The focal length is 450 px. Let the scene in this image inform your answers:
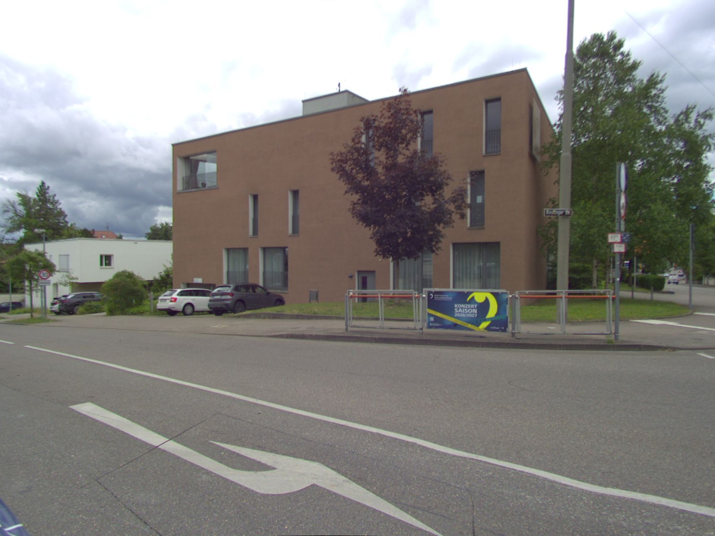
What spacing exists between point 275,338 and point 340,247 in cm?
1210

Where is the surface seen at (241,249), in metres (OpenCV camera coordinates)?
(-7.38, -1.15, 27.88)

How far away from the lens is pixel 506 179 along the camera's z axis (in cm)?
1997

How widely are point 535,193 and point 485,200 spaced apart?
3.44m

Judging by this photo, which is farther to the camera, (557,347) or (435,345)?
(435,345)

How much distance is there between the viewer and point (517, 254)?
19.8 m

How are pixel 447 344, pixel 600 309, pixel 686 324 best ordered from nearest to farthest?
pixel 447 344 < pixel 686 324 < pixel 600 309

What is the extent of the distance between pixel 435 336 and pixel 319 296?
47.2 ft

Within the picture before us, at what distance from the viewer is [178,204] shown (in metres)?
30.4

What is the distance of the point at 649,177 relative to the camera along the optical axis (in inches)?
762

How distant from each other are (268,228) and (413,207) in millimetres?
12858

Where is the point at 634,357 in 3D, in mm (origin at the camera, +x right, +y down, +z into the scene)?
(5094, 1604, 8557)

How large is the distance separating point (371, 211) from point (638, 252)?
13640 mm

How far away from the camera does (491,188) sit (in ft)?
66.5

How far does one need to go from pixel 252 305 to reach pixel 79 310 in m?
19.4

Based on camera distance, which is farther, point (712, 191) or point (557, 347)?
point (712, 191)

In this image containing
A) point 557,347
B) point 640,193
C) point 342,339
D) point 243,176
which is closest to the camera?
point 557,347

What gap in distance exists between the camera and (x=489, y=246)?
823 inches

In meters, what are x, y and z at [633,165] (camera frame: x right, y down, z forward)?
(12.40, -4.48, 20.86)

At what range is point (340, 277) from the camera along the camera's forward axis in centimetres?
2410

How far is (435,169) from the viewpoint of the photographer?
52.4ft

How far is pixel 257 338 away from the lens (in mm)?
12677

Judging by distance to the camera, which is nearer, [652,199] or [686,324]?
[686,324]
